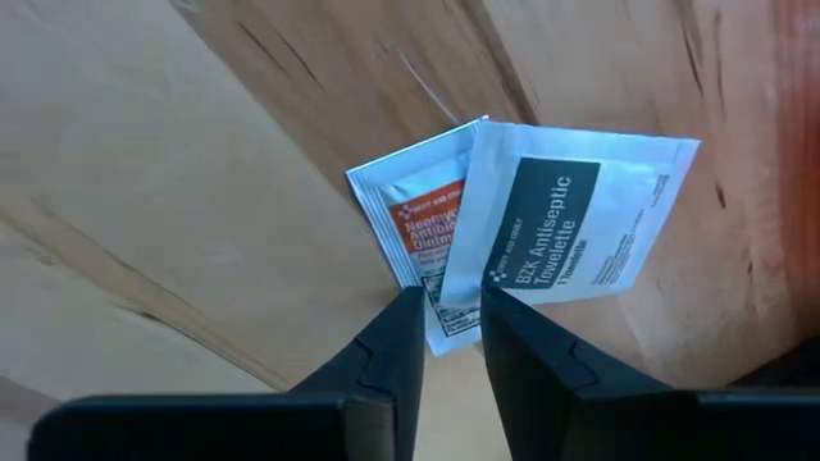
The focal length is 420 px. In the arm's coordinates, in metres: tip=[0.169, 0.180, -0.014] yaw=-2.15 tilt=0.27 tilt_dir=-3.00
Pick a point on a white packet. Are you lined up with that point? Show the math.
White packet: pixel (570, 191)
Going straight down, the gripper lands at: (444, 283)
Gap right in the image ~ 0.034 m
Gap up in the image ~ 0.025 m
Image right, in the arm's axes = (cos(yaw), sin(yaw)) = (cos(-2.15), sin(-2.15)) = (-0.547, -0.837)
Image up, in the arm's axes = (-sin(yaw), cos(yaw)) = (0.837, -0.547)
Move = gap right * image right + gap up * image up = 0.034 * (-0.547, -0.837) + 0.025 * (0.837, -0.547) = (0.002, -0.042) m
New position = tip + move = (0.169, 0.180) + (0.002, -0.042) = (0.171, 0.138) m
Length of the move = sqrt(0.002**2 + (-0.042)**2) = 0.042 m
Lined up (within 0.02 m)? 0.042 >= 0.02, so no
